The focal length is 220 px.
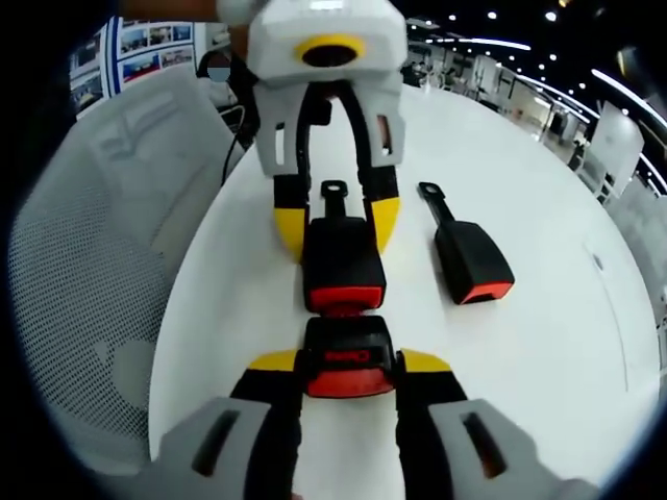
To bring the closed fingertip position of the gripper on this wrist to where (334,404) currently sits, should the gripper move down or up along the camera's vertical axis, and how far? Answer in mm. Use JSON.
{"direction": "down", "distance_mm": 24}

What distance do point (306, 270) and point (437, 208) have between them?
146 millimetres

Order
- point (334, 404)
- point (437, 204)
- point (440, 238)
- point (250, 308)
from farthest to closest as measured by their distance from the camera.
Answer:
1. point (437, 204)
2. point (440, 238)
3. point (250, 308)
4. point (334, 404)

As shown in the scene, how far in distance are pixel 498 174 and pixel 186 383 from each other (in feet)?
1.583

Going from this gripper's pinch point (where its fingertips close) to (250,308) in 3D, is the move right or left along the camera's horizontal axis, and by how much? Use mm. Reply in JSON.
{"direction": "left", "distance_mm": 66}

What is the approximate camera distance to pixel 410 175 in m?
0.254

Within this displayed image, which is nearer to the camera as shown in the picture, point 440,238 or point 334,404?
point 334,404

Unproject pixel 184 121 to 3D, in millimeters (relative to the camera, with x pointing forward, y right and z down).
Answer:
(190, -200, -172)

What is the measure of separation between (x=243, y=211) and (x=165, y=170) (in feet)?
0.372

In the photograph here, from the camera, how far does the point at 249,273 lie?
159 mm

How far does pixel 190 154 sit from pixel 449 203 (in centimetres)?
31.7

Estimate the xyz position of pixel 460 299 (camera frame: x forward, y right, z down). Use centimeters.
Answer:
(13.9, 8.5, 3.2)

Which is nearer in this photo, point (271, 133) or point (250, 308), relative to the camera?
point (271, 133)

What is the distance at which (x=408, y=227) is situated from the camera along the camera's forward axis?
0.195m

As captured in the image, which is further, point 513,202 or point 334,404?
point 513,202

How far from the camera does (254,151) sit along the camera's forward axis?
0.286 metres

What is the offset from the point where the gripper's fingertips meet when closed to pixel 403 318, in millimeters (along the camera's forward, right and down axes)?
(16, 39, -19)

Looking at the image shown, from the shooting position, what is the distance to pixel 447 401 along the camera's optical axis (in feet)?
0.193

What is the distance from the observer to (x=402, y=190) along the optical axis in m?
0.232

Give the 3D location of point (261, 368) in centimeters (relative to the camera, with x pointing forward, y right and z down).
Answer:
(8.2, -3.4, 4.9)

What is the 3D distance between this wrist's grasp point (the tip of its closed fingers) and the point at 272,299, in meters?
0.064

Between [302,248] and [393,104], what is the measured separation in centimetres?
11.6

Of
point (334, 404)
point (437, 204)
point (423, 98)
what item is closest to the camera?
point (334, 404)

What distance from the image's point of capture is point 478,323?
0.138 meters

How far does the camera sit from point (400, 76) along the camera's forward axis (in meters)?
0.097

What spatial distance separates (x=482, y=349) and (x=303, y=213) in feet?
0.523

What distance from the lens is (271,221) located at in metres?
0.193
